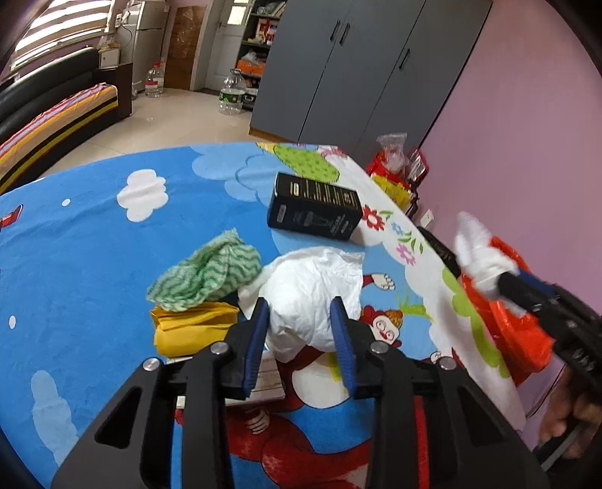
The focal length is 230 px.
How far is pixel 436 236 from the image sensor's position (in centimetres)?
89.9

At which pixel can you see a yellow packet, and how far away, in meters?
[192, 327], 0.115 meters

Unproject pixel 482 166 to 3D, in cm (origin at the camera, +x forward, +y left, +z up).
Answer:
(66.8, -72.9, 32.4)

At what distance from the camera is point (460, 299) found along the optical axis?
23.2 cm

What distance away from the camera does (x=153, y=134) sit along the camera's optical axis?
134.2 cm

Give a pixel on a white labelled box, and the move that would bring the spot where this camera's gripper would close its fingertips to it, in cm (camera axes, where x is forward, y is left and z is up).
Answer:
[267, 380], offset (-1.3, 1.8, -4.3)

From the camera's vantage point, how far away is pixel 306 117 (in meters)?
1.44

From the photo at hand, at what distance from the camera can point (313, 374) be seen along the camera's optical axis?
0.14 m

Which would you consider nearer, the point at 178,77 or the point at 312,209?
the point at 312,209

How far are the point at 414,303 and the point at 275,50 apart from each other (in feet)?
5.42

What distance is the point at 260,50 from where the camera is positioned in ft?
5.23

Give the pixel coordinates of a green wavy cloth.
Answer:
[207, 275]

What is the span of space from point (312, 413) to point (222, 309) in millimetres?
90

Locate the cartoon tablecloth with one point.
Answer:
[94,256]

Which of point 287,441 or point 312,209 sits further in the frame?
point 312,209

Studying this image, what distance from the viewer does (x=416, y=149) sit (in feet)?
4.37

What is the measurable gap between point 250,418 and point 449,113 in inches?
62.79

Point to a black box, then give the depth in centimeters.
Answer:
(314,211), 20.4 centimeters

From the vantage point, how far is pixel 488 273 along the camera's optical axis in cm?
12.7

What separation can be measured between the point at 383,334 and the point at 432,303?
0.09 metres

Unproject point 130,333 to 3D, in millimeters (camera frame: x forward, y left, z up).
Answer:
(119, 115, -59)

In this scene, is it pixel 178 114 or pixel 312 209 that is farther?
pixel 178 114

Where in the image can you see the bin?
(504, 331)
